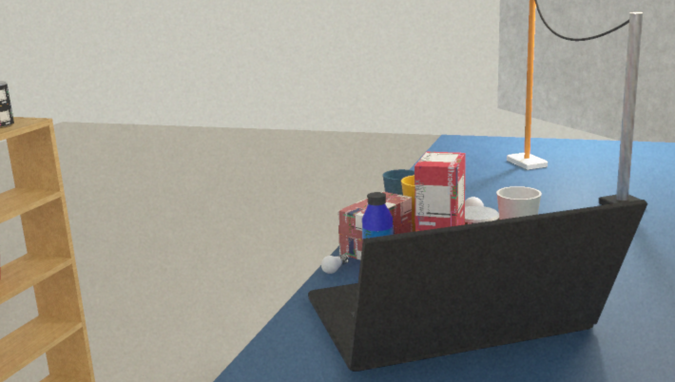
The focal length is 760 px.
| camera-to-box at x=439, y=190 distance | 4.0 feet. |
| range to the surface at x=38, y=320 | 7.1 feet. |
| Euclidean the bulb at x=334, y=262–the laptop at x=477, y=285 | 1.2 feet. |
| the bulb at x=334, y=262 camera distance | 4.0 feet. |
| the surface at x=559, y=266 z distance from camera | 3.0 feet. |
